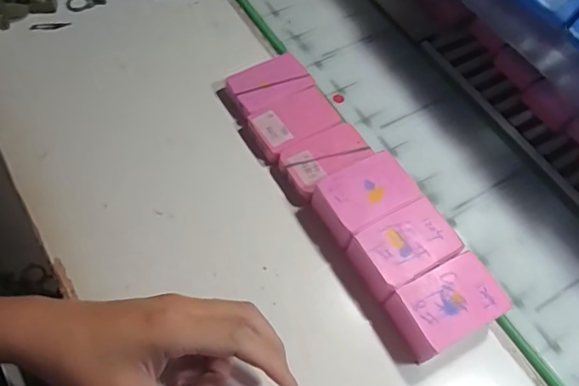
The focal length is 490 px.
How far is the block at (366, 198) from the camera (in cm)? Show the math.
Opposite edges: (322, 220), (402, 167)
Real span ≈ 7.5 cm
Span in pixels = √((402 − 322)² + (220 − 167)²) = 96 px
Distance = focal length × real span ÷ span in pixels = 490 × 7.5 ÷ 96 = 38.3 cm
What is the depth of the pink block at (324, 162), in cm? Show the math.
Opposite edges: (287, 194), (364, 138)
Real span ≈ 7.7 cm
Span in pixels = √((364 − 287)² + (194 − 138)²) = 95 px
Distance = focal length × real span ÷ span in pixels = 490 × 7.7 ÷ 95 = 39.7 cm
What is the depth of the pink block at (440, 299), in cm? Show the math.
Opposite edges: (399, 331), (492, 275)
Real span ≈ 7.6 cm
Span in pixels = √((492 − 399)² + (331 − 275)²) = 109 px
Distance = focal length × real span ÷ span in pixels = 490 × 7.6 ÷ 109 = 34.2 cm
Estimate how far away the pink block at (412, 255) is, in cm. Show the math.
Opposite edges: (360, 274), (444, 219)
Real span ≈ 7.5 cm
Span in pixels = √((444 − 360)² + (274 − 219)²) = 100 px
Distance = focal length × real span ÷ span in pixels = 490 × 7.5 ÷ 100 = 36.8 cm
